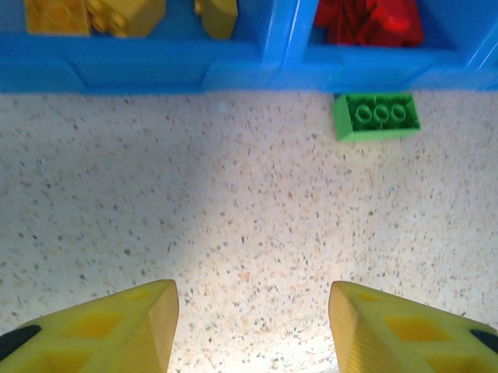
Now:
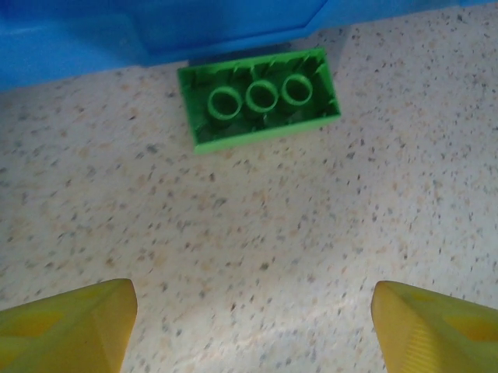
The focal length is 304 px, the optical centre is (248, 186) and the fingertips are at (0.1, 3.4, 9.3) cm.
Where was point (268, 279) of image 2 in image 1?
[372, 221]
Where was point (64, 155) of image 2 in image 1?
[270, 132]
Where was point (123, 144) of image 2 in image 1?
[299, 131]
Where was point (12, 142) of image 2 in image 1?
[245, 121]
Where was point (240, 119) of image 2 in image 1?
[367, 124]
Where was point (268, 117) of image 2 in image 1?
[382, 125]
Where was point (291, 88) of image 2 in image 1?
[395, 112]
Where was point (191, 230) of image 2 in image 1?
[332, 184]
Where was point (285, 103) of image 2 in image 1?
[392, 119]
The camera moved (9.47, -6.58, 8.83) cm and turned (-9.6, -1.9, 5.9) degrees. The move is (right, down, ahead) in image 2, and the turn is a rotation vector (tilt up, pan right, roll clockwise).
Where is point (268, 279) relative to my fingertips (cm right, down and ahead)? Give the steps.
In image 1: (372, 221)
Lens distortion: small
Corrected for the turn = (372, 221) rotated by (9.6, 1.9, -5.9) degrees = (384, 156)
Parallax in y = 156 - 279 = -123 px
Pixels from centre = 156 - 186 = -30 px
Depth = (focal length * move down - pixels from centre * move ahead) / parallax = (304 * (-6.58) - (-30) * 8.83) / (-123) = (-2000.32 - (-264.9)) / (-123) = -1735.42 / (-123) = 14.1 cm
Right of the camera = (x - centre x) * depth / focal length = (268 - 248) * 14.1 / 304 = 0.9 cm
Down from the camera = (y - centre y) * depth / focal length = (279 - 186) * 14.1 / 304 = 4.3 cm
From the fingertips = (right, down, depth) - fingertips = (0.9, 4.3, 14.1) - (0.1, 3.4, 9.3) = (0.8, 0.9, 4.8) cm
Would closing now pinch that exact spot? no
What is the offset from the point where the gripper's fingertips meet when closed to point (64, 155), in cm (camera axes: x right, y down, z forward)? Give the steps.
In image 1: (270, 132)
Lens distortion: small
Corrected for the turn = (270, 132) rotated by (9.6, 1.9, -5.9) degrees = (273, 75)
Parallax in x = 273 - 64 = 209 px
Pixels from centre = 273 - 248 = 25 px
Depth = (focal length * move right - pixels from centre * move ahead) / parallax = (304 * 9.47 - 25 * 8.83) / 209 = (2878.88 - 220.75) / 209 = 2658.13 / 209 = 12.7 cm
Right of the camera = (x - centre x) * depth / focal length = (64 - 248) * 12.7 / 304 = -7.7 cm
Down from the camera = (y - centre y) * depth / focal length = (155 - 186) * 12.7 / 304 = -1.3 cm
From the fingertips = (right, down, depth) - fingertips = (-7.7, -1.3, 12.7) - (0.1, 3.4, 9.3) = (-7.8, -4.7, 3.4) cm
Would closing now pinch that exact spot? no
